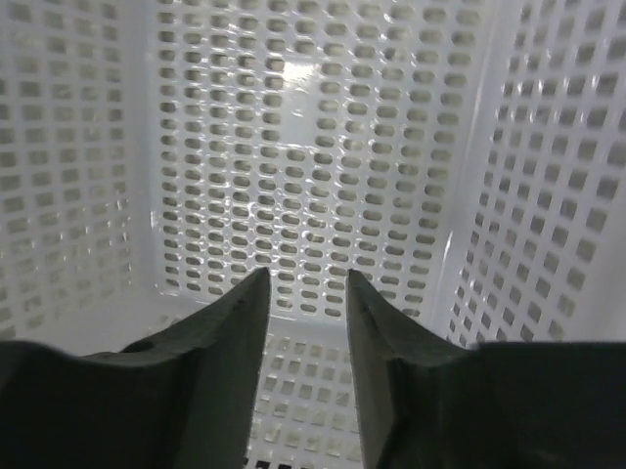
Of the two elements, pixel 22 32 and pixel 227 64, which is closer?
pixel 22 32

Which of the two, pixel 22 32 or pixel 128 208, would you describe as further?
pixel 128 208

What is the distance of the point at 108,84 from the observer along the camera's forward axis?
0.689ft

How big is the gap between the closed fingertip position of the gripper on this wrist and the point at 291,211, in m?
0.090

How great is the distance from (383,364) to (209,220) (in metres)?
0.202

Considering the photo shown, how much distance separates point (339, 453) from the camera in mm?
183

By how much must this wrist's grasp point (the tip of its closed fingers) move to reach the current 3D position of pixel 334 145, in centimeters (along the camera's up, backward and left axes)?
(6.8, -6.6, -1.3)

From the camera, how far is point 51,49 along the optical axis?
0.583ft

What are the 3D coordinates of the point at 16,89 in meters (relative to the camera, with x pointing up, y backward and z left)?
(0.063, -0.168, 0.134)

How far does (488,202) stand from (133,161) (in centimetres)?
20.8

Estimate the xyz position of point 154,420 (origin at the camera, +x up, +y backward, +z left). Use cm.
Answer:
(-2.8, -5.6, 2.5)

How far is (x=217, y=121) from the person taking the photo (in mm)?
226

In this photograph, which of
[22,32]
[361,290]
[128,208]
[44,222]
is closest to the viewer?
[361,290]

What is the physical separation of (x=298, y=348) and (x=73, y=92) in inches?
7.49

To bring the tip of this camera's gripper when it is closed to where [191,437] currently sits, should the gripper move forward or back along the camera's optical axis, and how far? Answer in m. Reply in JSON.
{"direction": "back", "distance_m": 0.082}

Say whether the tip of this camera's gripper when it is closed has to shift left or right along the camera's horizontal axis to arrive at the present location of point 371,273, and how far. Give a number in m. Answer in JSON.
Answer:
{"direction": "right", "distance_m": 0.036}

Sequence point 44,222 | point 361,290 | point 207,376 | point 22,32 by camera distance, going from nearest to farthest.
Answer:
point 207,376
point 361,290
point 22,32
point 44,222

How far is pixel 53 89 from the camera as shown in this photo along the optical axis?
7.19 inches

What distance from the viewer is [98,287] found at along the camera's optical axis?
0.745ft

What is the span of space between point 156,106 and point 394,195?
0.501 ft

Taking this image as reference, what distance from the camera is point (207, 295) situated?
0.857 feet

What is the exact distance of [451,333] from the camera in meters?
0.224

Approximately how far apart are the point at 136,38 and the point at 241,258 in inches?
5.67

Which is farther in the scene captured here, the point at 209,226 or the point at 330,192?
the point at 209,226

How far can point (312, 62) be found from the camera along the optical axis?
0.675 ft

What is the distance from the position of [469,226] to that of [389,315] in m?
0.132

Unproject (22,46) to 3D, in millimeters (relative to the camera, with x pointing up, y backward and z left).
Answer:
(82, -167, 131)
